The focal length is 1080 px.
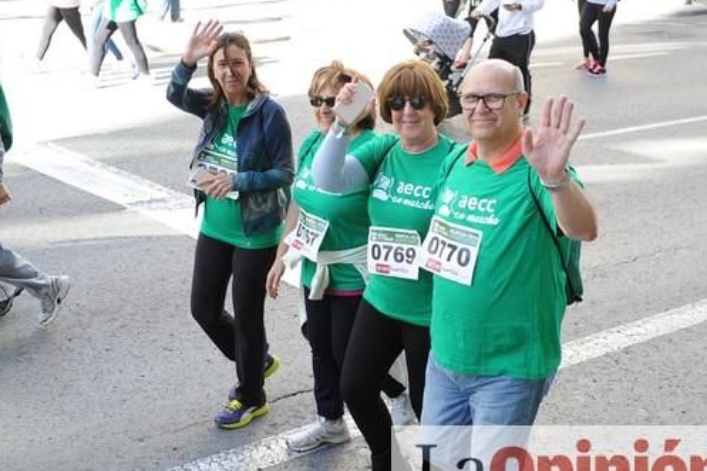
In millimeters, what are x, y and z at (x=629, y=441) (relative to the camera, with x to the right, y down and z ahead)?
(1284, 960, 5014)

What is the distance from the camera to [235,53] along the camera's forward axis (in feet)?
15.6

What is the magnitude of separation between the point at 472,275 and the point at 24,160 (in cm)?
704

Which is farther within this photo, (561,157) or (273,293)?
(273,293)

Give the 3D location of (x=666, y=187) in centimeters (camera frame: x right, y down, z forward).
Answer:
(270, -41, 920)

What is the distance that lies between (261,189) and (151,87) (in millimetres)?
8529

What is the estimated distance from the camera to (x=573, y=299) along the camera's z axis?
3.71 metres

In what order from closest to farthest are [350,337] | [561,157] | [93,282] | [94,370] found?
[561,157], [350,337], [94,370], [93,282]

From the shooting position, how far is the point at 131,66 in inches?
560

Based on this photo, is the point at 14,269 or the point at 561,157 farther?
the point at 14,269

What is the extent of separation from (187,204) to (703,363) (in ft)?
13.9

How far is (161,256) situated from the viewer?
7347 millimetres

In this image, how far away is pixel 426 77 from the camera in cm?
399

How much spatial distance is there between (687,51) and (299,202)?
46.6 feet

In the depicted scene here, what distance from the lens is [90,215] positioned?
8.20m

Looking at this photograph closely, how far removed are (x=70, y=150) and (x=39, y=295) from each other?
411cm

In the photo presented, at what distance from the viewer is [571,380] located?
18.4ft

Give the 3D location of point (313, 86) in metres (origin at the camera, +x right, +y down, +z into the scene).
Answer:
(-0.16, -0.61, 4.43)

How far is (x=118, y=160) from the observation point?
970cm

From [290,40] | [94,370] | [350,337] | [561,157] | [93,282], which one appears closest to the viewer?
[561,157]

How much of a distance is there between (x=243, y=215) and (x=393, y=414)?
1.12 meters

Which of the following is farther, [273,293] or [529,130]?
[273,293]

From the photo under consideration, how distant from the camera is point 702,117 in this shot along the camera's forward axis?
1214cm
